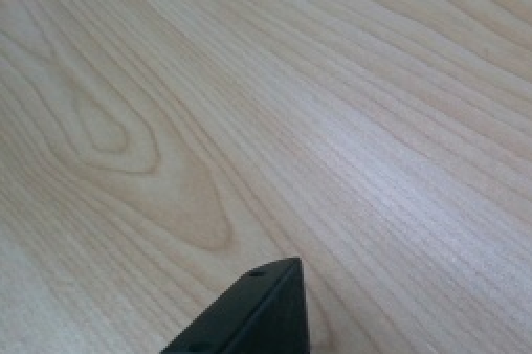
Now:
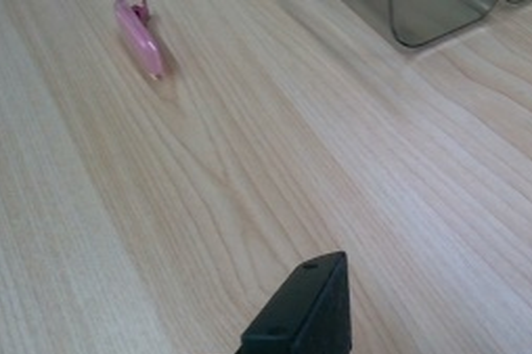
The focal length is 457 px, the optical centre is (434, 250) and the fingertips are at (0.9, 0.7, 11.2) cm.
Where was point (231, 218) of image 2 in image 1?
[60, 91]
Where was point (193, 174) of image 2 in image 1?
[15, 58]
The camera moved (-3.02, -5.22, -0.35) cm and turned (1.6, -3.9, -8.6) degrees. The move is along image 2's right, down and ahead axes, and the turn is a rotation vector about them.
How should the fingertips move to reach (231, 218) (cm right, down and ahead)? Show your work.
In image 1: (60, 91)
Lens distortion: small
Without the rotation = (60, 91) rotated by (-1.6, 3.9, 8.6) degrees = (137, 64)
Disparity in y = 64 - 218 = -154 px
Pixels from centre = 64 - 250 = -186 px
Depth = (focal length · move down - pixels from centre · move ahead) / disparity = (457 · (-5.22) - (-186) · (-0.35)) / (-154) = (-2385.54 - 65.1) / (-154) = -2450.64 / (-154) = 15.9 cm
Right of the camera = (x - centre x) · depth / focal length = (231 - 434) · 15.9 / 457 = -7.1 cm
Down from the camera = (y - centre y) · depth / focal length = (218 - 250) · 15.9 / 457 = -1.1 cm
Offset = (right, down, depth) - fingertips = (-7.1, -1.1, 15.9) - (0.9, 0.7, 11.2) = (-8.0, -1.8, 4.7) cm
Between the fingers? no
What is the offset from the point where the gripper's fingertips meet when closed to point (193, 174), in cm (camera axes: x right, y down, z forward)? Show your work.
In image 1: (15, 58)
Lens distortion: small
Without the rotation = (15, 58) rotated by (-1.6, 3.9, 8.6) degrees = (103, 29)
Disparity in y = 29 - 174 = -145 px
Pixels from centre = 29 - 250 = -221 px
Depth = (focal length · move down - pixels from centre · move ahead) / disparity = (457 · (-5.22) - (-221) · (-0.35)) / (-145) = (-2385.54 - 77.35) / (-145) = -2462.89 / (-145) = 17.0 cm
Right of the camera = (x - centre x) · depth / focal length = (193 - 434) · 17.0 / 457 = -9.0 cm
Down from the camera = (y - centre y) · depth / focal length = (174 - 250) · 17.0 / 457 = -2.8 cm
Offset = (right, down, depth) - fingertips = (-9.0, -2.8, 17.0) - (0.9, 0.7, 11.2) = (-9.9, -3.5, 5.8) cm
Between the fingers? no
